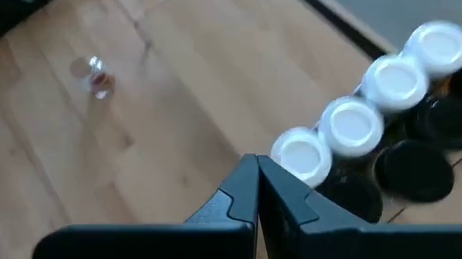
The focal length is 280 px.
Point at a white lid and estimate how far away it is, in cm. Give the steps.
Pixel: (300, 151)
Edges: (280, 136), (328, 172)
Size in the image = sqrt((328 - 280)^2 + (172 - 136)^2) = 60 px
Actual size ≈ 4.3 cm
Distance = focal length * actual size / size in the image = 280 * 4.3 / 60 = 20.1 cm
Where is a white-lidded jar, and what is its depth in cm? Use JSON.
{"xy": [440, 44], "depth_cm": 21.8}
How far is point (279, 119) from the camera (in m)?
0.330
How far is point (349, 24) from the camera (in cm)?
38.8
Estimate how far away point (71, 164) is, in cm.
40.1
